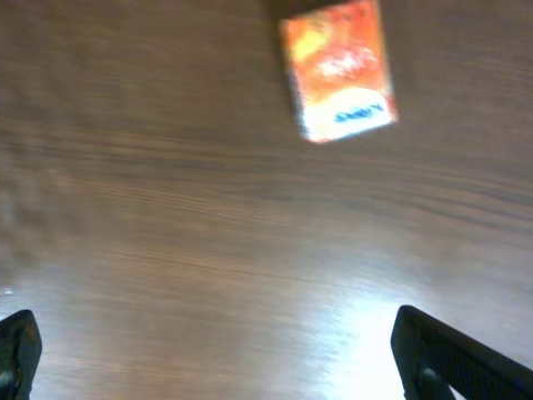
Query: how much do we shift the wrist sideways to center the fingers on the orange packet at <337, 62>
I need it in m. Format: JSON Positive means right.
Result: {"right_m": 0.070}
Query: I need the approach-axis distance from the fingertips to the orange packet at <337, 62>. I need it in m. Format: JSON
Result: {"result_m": 0.157}
